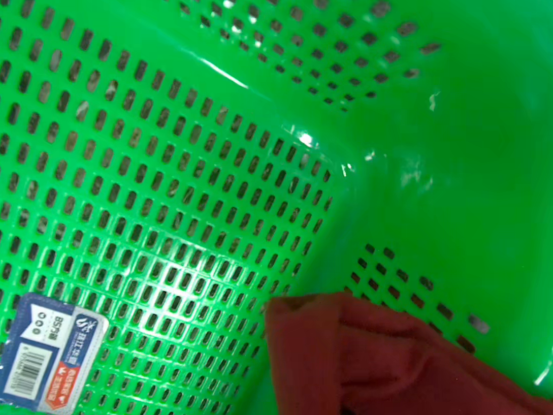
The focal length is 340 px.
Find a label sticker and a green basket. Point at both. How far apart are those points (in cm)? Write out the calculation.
Label sticker: pixel (57, 334), depth ≈ 15.9 cm
Green basket: pixel (165, 118), depth ≈ 14.1 cm
Gap in the image plane ≈ 10.6 cm
Depth gap = 15.9 − 14.1 = 1.8 cm
Total distance = √(gap in the image plane² + depth gap²) = √(10.6² + 1.8²) = 10.8 cm
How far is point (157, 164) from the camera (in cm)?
14.4
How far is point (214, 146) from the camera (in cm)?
14.3
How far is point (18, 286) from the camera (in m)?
0.15
